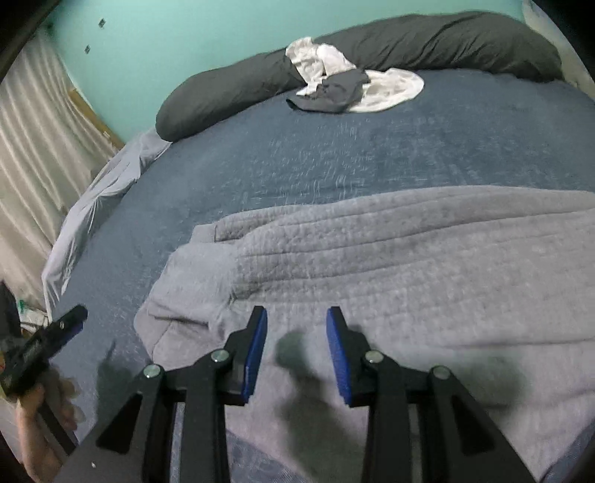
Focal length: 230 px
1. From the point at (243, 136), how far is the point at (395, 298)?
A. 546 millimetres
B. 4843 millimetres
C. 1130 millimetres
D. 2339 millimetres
A. 546 millimetres
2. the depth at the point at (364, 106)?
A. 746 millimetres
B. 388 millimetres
B. 388 millimetres
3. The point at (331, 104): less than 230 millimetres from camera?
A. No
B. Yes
A. No
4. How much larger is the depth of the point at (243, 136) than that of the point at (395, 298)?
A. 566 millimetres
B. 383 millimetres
B. 383 millimetres
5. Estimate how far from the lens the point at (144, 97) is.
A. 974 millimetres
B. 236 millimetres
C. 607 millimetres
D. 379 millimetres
A. 974 millimetres
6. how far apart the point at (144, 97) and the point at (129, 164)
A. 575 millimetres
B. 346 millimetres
A. 575 millimetres
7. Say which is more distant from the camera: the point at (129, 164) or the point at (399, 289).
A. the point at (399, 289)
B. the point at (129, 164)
B. the point at (129, 164)
